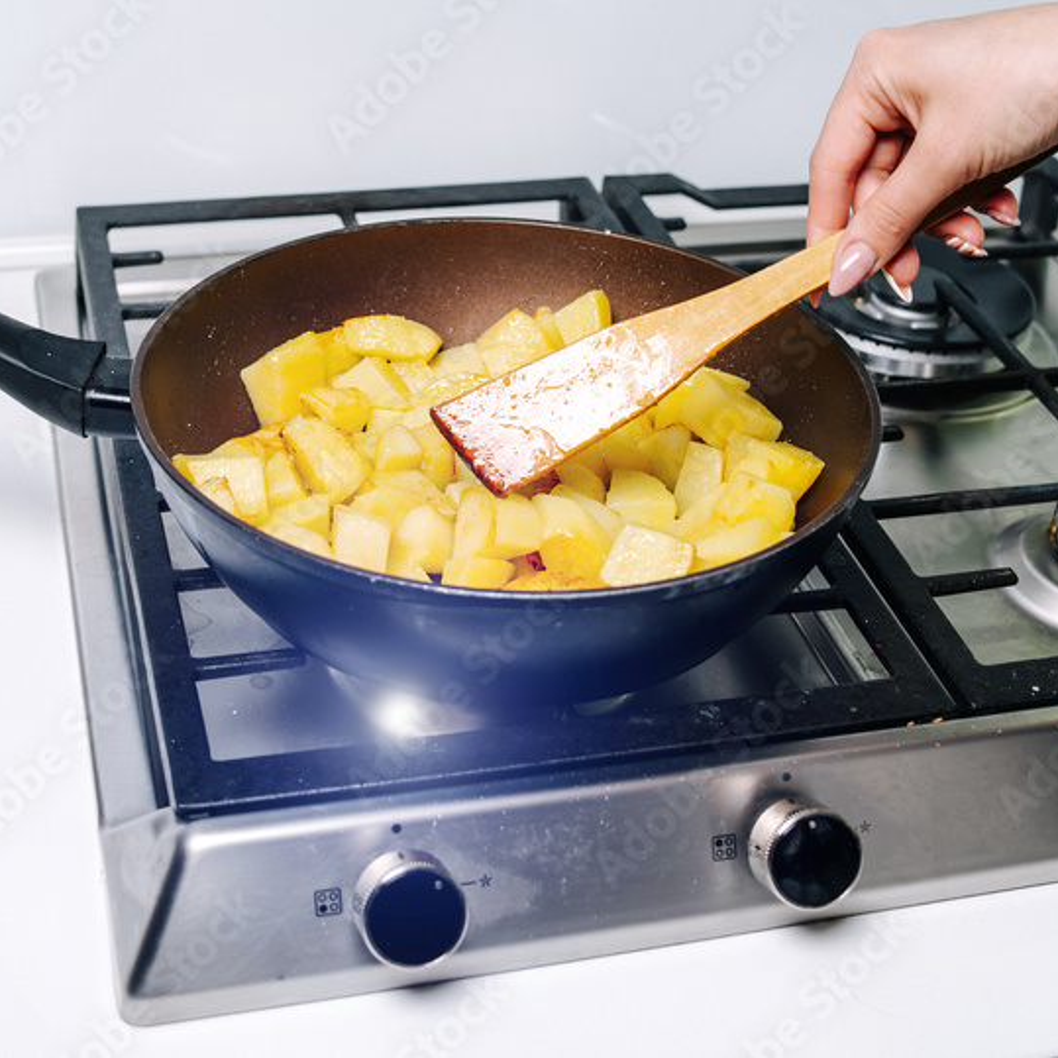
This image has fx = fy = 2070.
The burner cap at (925, 309) is how far from the pan interior at (464, 309), in millimeters? Format: JSON
=> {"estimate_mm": 235}
Camera distance of the wooden spatula, in millimeters? Format: JSON
=> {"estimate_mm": 783}
If you measured from the camera, how much farther would the burner cap at (925, 309) be than the pan rim at (481, 591), in millimeters? Format: JSON
=> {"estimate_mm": 350}
I want to know how far the spot at (593, 277) is from the camera. (in millimeters) Format: JSON
=> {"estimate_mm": 894}
Depth to the pan interior, please. (in millimeters) Format: JSON
=> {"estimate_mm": 905}
Tell which is farther away: the spot at (216, 132) or the spot at (360, 790). Format: JSON
=> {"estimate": "spot at (216, 132)"}
